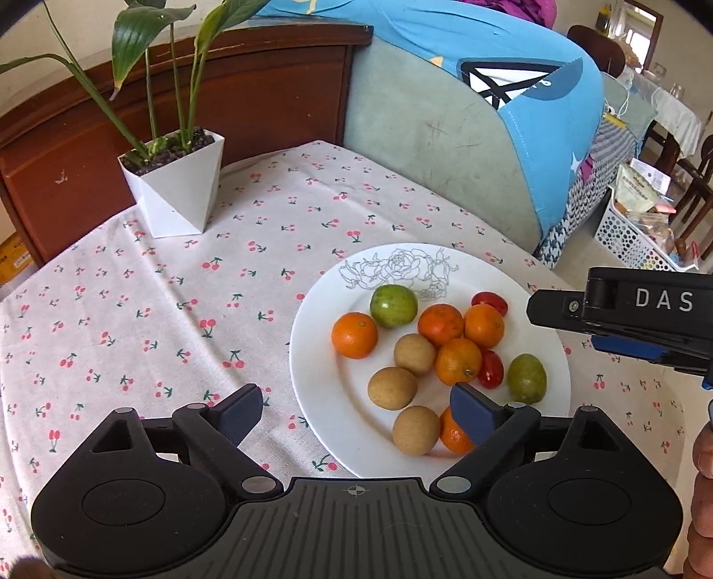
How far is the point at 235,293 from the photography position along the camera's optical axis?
0.244 meters

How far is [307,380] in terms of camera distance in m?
0.192

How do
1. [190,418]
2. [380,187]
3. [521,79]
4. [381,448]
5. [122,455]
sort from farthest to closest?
[380,187] → [521,79] → [381,448] → [190,418] → [122,455]

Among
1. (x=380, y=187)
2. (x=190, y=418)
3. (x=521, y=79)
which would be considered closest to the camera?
(x=190, y=418)

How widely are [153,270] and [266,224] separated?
0.114m

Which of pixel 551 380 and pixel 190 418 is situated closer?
pixel 190 418

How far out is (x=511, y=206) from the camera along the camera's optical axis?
1.103ft

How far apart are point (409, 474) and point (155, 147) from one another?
1.029 feet

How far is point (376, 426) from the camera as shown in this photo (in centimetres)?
18.7

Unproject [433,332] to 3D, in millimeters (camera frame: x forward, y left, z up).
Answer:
(212, -49, -16)

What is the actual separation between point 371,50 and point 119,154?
1.096ft

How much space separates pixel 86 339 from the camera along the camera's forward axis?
19.9 cm

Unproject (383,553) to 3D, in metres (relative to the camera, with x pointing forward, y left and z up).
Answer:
(0.043, -0.004, -0.040)

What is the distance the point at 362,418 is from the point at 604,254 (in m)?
1.179

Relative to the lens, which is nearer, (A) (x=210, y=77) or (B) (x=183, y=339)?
(B) (x=183, y=339)

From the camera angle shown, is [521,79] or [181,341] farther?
[521,79]

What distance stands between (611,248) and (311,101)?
1118 millimetres

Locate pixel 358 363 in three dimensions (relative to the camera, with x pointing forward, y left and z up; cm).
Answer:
(21.3, -0.1, -3.6)

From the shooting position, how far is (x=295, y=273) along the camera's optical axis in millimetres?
264

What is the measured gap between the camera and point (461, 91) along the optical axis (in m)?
0.299

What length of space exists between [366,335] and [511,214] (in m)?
0.252

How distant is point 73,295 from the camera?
0.223 meters

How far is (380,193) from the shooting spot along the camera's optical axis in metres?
0.348
